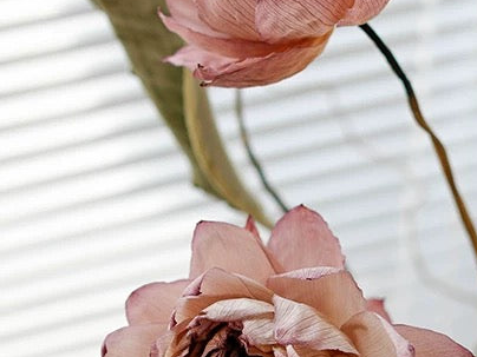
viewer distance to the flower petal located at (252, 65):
423 mm
